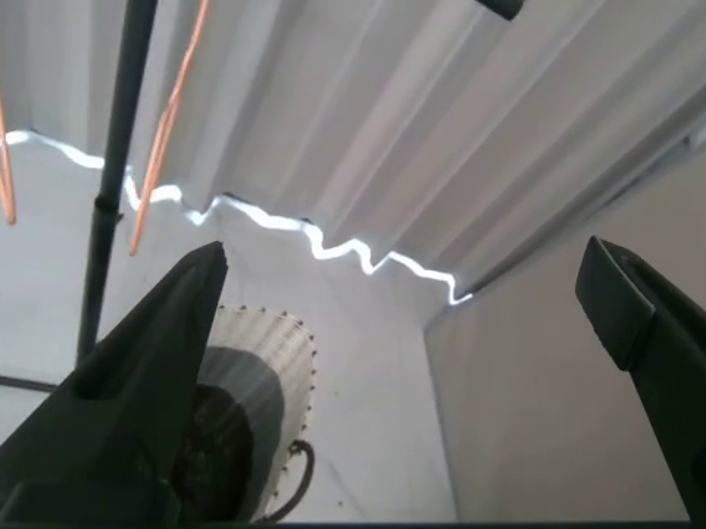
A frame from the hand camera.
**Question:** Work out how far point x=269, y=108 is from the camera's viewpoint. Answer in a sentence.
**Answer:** From where the picture was taken, point x=269, y=108 is about 1.256 metres away.

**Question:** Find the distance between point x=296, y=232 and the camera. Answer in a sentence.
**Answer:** Seen from the camera, point x=296, y=232 lies at a depth of 1.639 metres.

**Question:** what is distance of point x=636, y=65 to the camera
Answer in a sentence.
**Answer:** The photo places point x=636, y=65 at a depth of 1.179 metres.

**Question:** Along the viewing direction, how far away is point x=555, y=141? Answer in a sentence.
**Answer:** In camera coordinates, point x=555, y=141 has a depth of 1.351 metres.

